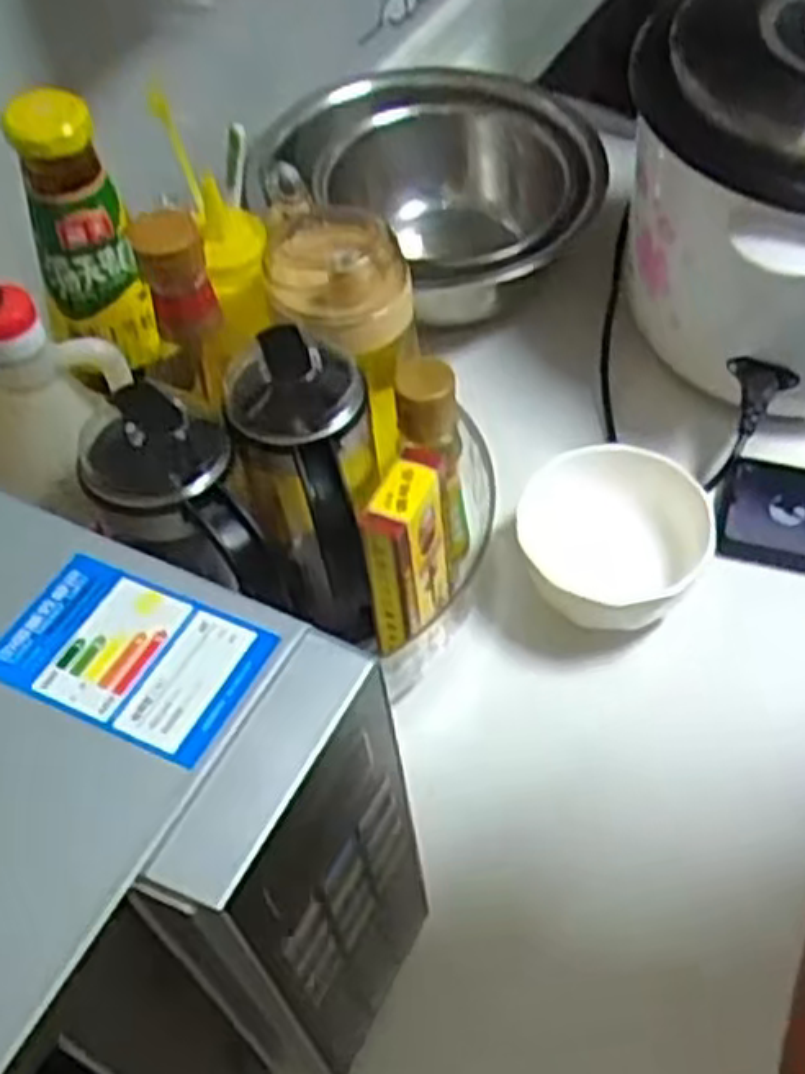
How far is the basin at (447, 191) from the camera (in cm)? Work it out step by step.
Endpoints: (245, 176), (607, 176)
Actual size: about 27.3 cm
Size in the image = 607 - 245 = 362 px
Focal length: about 1130 px
Depth = focal length * actual size / size in the image = 1130 * 27.3 / 362 = 85.2 cm
